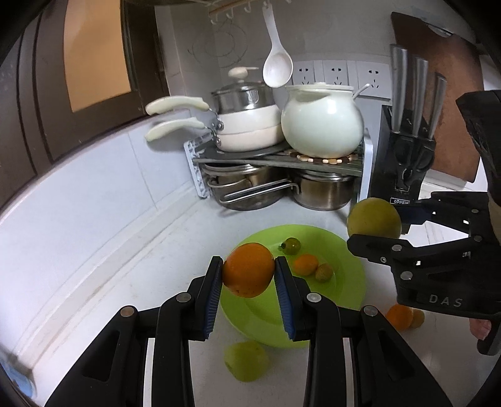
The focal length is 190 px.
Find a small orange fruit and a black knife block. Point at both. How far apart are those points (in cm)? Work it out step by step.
Small orange fruit: pixel (249, 266), depth: about 10.8 cm
Black knife block: pixel (385, 185), depth: about 28.2 cm
Gap across the image: about 25.8 cm
Depth gap = 28.2 - 10.8 = 17.4 cm
Straight-line distance = sqrt(gap across the image^2 + depth gap^2) = sqrt(25.8^2 + 17.4^2) = 31.1 cm
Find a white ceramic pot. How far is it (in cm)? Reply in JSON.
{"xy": [322, 122], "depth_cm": 25.8}
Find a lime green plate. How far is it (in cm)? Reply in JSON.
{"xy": [256, 317], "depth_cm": 22.6}
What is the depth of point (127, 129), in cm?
33.0
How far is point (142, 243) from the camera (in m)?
0.387
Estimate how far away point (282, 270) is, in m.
0.099
